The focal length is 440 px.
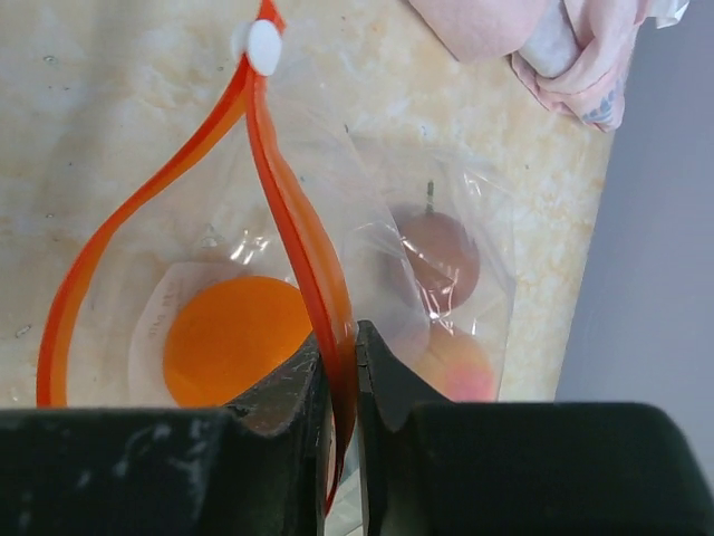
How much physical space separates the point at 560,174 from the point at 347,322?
391mm

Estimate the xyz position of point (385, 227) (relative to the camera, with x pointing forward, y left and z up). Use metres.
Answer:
(0.295, -0.019, 0.030)

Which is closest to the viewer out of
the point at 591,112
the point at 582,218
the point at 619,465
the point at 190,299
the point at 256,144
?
the point at 619,465

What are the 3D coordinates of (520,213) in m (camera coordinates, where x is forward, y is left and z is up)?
(0.401, -0.150, 0.053)

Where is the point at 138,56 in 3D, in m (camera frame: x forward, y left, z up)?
(0.186, 0.094, 0.092)

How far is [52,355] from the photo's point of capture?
7.37 inches

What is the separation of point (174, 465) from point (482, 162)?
353mm

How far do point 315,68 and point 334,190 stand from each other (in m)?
0.068

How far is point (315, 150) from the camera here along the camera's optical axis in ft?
0.820

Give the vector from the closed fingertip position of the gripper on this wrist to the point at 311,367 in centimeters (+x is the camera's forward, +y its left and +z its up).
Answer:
(-4.7, 0.7, -0.2)

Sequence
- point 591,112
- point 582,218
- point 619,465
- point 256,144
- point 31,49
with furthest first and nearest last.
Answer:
1. point 582,218
2. point 591,112
3. point 31,49
4. point 256,144
5. point 619,465

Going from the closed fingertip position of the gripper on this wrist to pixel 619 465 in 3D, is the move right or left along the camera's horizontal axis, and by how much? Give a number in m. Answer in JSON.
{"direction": "right", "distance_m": 0.023}

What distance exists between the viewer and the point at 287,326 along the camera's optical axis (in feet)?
0.664

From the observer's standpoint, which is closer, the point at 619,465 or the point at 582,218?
the point at 619,465

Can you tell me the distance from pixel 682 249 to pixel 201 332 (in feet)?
1.713

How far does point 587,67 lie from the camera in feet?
1.046

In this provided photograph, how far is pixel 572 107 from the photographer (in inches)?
14.86

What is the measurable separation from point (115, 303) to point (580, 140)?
0.446 m

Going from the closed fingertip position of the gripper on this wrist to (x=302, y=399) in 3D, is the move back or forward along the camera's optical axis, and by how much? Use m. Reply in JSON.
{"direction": "back", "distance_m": 0.066}

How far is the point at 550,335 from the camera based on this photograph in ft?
1.608

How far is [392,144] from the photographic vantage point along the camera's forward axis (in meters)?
0.286

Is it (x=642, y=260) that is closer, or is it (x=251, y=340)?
(x=251, y=340)

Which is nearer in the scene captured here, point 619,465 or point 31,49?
point 619,465

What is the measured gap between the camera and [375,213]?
288mm

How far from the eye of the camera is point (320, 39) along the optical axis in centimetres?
23.8

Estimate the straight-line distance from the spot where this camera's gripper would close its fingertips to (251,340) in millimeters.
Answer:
67

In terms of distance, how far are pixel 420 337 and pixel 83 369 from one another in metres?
0.224
